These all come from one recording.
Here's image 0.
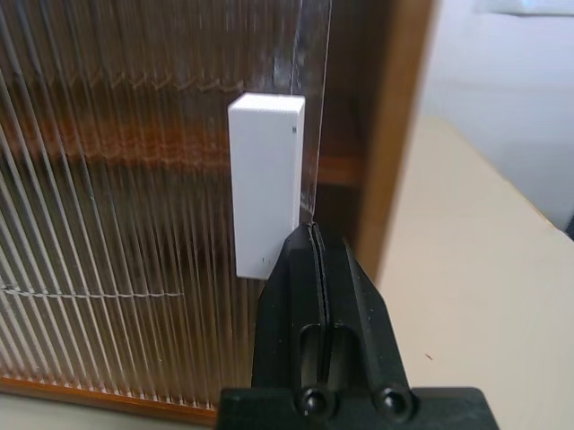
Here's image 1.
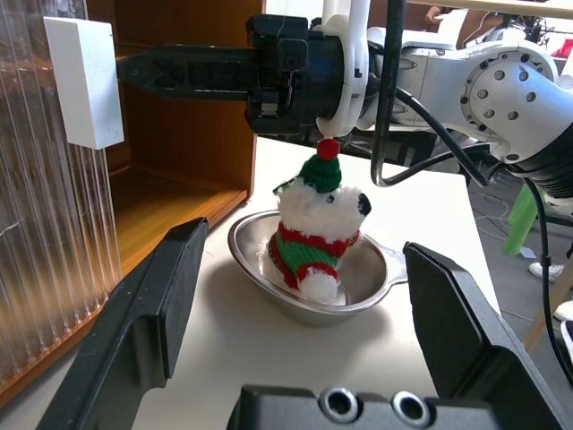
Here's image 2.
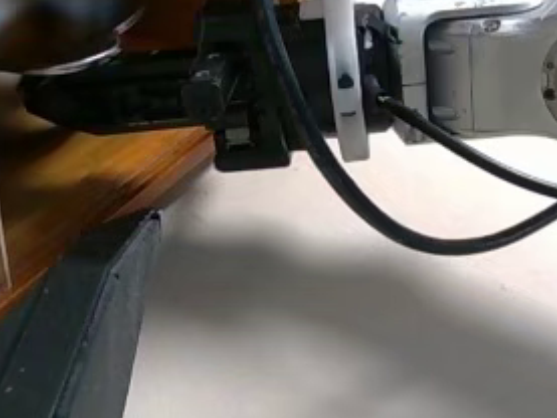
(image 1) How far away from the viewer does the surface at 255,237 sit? About 0.316 m.
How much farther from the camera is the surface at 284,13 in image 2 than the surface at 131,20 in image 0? 0.185 m.
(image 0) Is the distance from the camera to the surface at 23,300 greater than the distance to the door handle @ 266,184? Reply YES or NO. YES.
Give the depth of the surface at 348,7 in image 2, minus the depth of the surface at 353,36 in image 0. 0.141 m.
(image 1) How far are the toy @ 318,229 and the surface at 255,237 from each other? About 0.082 m.
